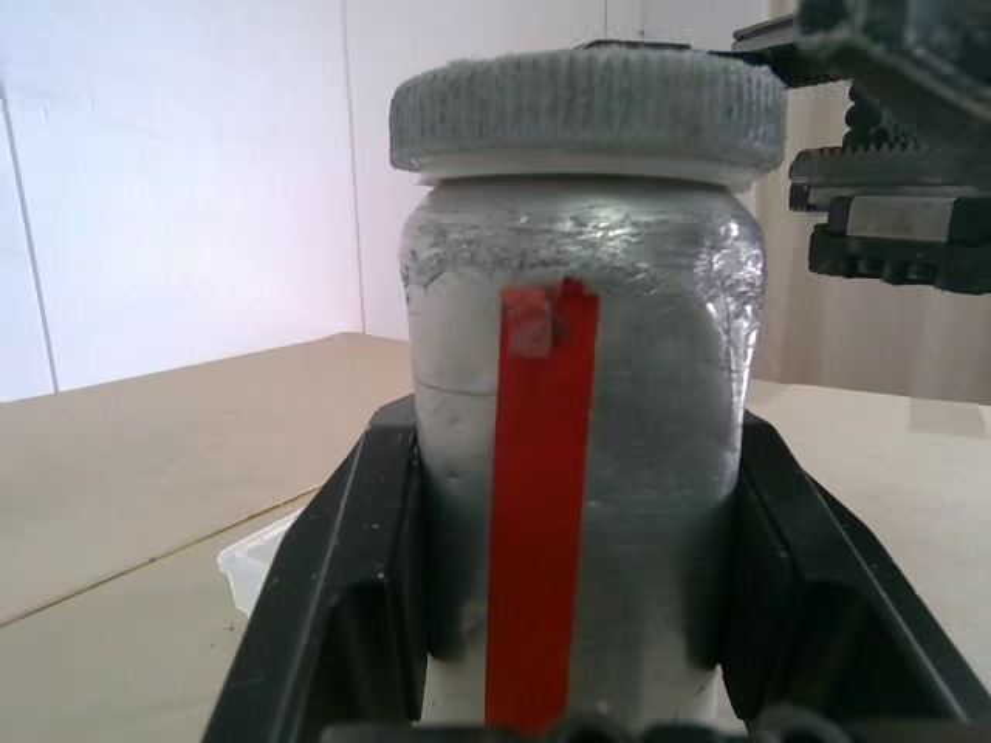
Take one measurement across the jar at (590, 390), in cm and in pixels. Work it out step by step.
Real span: about 3.6 cm
Edges: (415, 390), (745, 390)
Apparent span = 745 - 415 = 330 px
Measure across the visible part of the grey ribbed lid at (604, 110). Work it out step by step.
Real span: about 4.1 cm
Edges: (390, 109), (784, 111)
Apparent span = sqrt((784 - 390)^2 + (111 - 109)^2) = 394 px
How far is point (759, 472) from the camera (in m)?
0.070
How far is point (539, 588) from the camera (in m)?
0.062
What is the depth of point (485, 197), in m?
0.062
